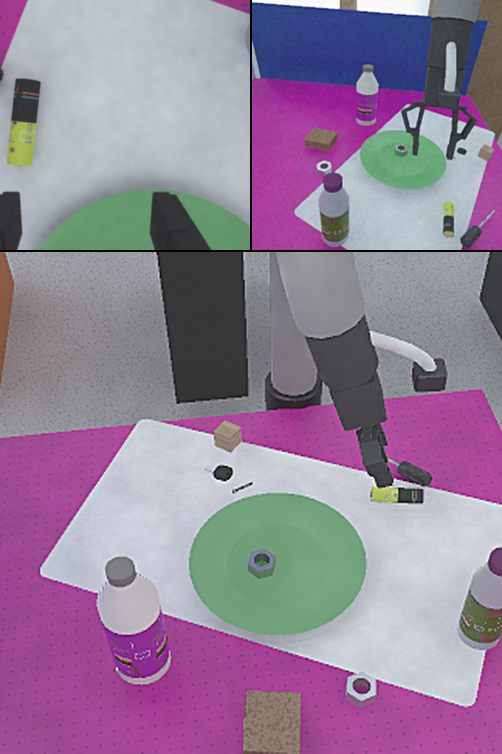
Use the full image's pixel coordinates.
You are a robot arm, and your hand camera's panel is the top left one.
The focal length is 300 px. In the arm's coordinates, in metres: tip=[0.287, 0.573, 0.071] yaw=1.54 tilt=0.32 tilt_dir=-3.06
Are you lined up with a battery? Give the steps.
Battery: pixel (23, 122)
Where the gripper would land: (92, 167)
Error right in the image ≈ -0.054 m
Error up in the image ≈ 0.038 m
Image right, in the arm's axes = (cos(yaw), sin(yaw)) = (cos(1.54), sin(1.54)) = (0.031, 1.000)
Image up, in the arm's axes = (-sin(yaw), cos(yaw)) = (-1.000, 0.031)
Move = error right · image right + error up · image up = -0.054 · (0.031, 1.000) + 0.038 · (-1.000, 0.031) = (-0.040, -0.053) m
Target = tip + move = (0.287, 0.573) + (-0.040, -0.053) = (0.247, 0.520) m
Length of the move = √((-0.040)² + (-0.053)²) = 0.066 m
Lined up (within 0.02 m)? 0.066 ≥ 0.02, so no
